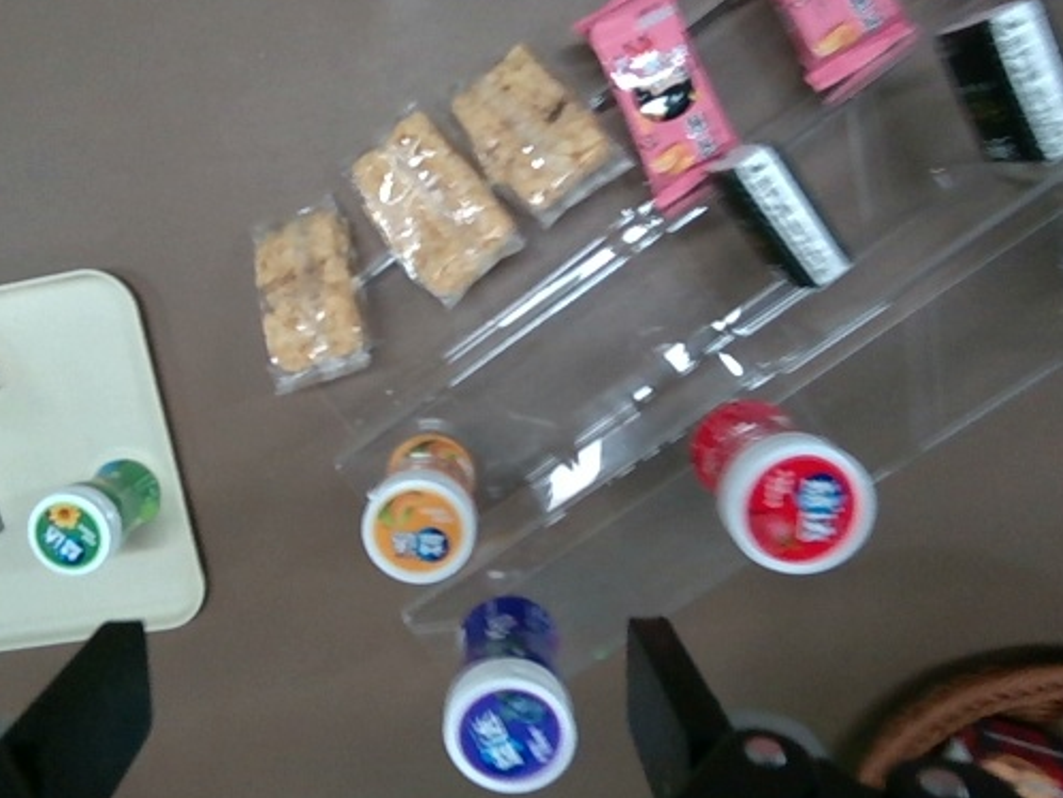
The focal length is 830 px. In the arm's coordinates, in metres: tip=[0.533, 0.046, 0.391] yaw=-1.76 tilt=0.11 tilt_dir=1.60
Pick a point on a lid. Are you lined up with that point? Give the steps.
Lid: pixel (506, 717)
Where the gripper would land: (499, 333)
Error right in the picture: about 0.013 m
Error up in the picture: about -0.133 m
Picture right, in the arm's axes = (cos(yaw), sin(yaw)) = (cos(-1.76), sin(-1.76)) = (-0.188, -0.982)
Picture up, in the arm's axes = (-sin(yaw), cos(yaw)) = (0.982, -0.188)
Move = error right * picture right + error up * picture up = 0.013 * (-0.188, -0.982) + (-0.133) * (0.982, -0.188) = (-0.133, 0.012) m
Target = tip + move = (0.533, 0.046) + (-0.133, 0.012) = (0.400, 0.058) m
Distance to move = sqrt((-0.133)^2 + 0.012^2) = 0.134 m
Lined up (within 0.02 m)? 0.134 >= 0.02, so no
